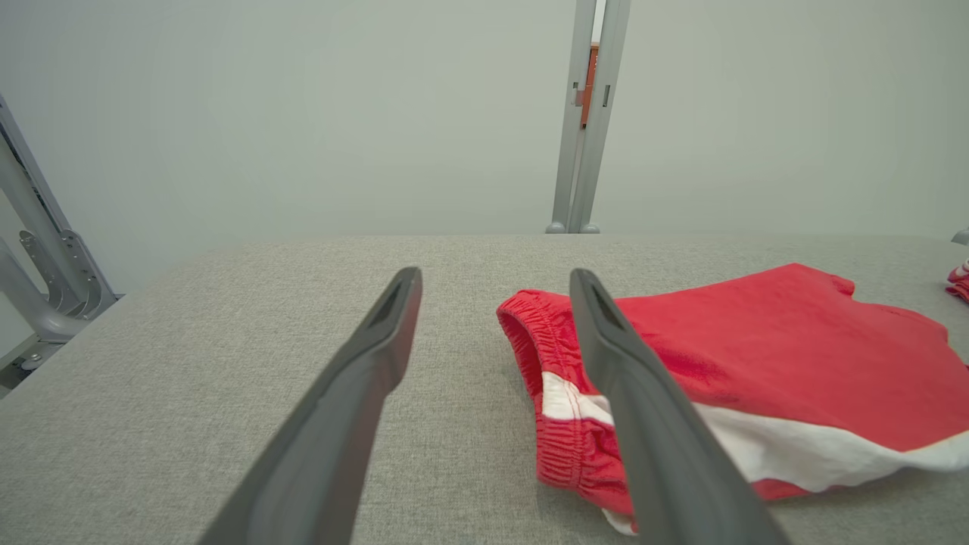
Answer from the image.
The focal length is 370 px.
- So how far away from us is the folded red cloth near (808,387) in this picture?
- About 18.9 centimetres.
